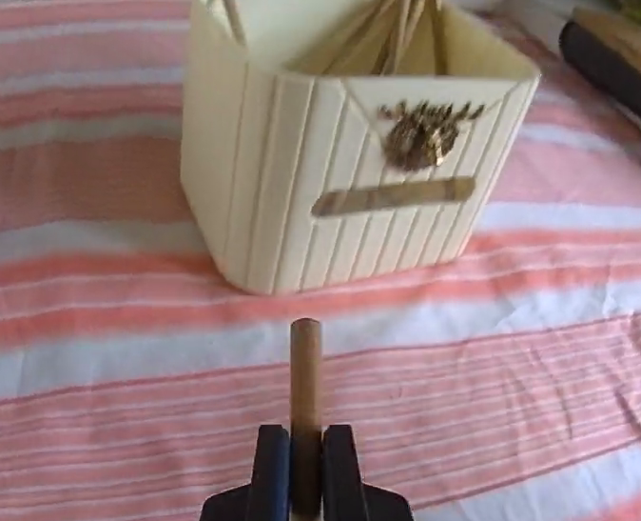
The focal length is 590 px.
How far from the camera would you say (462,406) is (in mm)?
278

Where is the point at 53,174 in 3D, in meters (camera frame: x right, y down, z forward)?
(-0.165, -0.055, 0.336)

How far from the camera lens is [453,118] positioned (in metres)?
0.27

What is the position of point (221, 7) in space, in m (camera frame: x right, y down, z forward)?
(-0.053, -0.138, 0.295)

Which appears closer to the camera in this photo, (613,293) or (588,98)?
(613,293)

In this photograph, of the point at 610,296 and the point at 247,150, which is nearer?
the point at 247,150

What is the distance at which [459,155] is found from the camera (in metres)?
0.29

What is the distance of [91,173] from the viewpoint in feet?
1.13

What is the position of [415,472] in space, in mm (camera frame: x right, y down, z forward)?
(43, 93, 246)

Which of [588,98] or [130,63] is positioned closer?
[130,63]

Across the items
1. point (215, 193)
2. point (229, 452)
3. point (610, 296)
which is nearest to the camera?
point (229, 452)

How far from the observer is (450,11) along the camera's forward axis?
33.6 centimetres

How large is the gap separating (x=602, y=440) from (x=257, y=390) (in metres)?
0.18

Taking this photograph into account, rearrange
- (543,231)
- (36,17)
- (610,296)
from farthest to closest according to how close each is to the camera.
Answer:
1. (36,17)
2. (543,231)
3. (610,296)

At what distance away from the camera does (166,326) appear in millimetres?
276

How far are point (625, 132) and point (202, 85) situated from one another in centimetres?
50.5

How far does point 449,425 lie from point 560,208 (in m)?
0.23

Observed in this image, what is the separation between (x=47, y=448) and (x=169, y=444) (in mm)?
53

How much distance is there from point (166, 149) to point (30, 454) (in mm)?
226

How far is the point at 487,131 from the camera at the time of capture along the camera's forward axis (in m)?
0.28

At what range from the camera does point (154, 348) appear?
26.5 cm

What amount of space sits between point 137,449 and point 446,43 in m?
0.29

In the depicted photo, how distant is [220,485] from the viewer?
226mm
